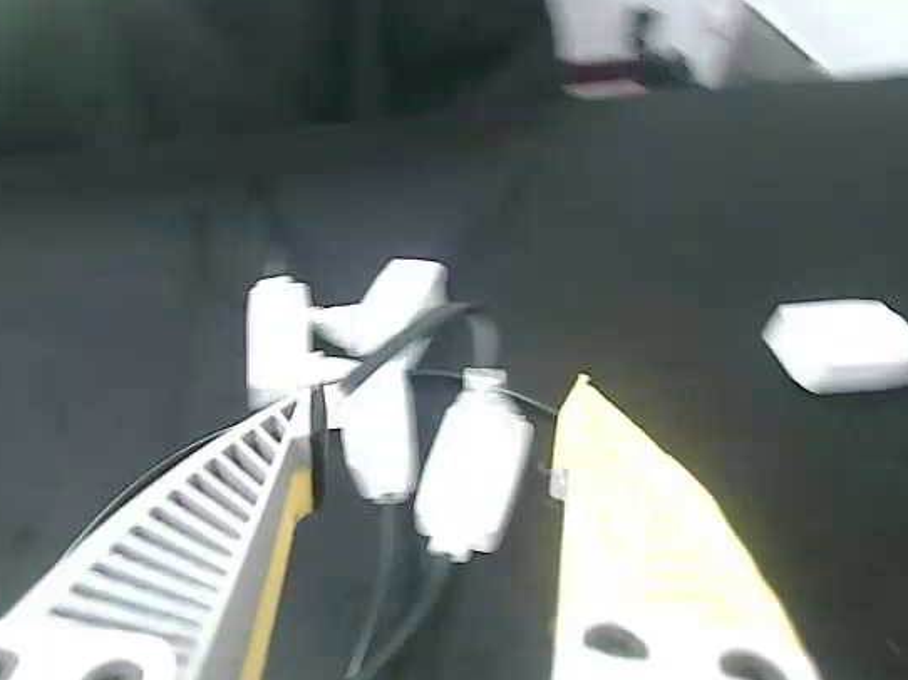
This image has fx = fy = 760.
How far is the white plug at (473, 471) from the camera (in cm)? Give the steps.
Actual size ≈ 5.9 cm
Endpoints: (445, 553), (502, 392)
Size in the image = √((502 − 445)² + (553 − 392)²) = 171 px
Depth = focal length × actual size / size in the image = 760 × 5.9 / 171 = 26.2 cm
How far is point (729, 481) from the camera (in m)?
0.271
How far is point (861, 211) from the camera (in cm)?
35.4
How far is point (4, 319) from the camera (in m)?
0.358
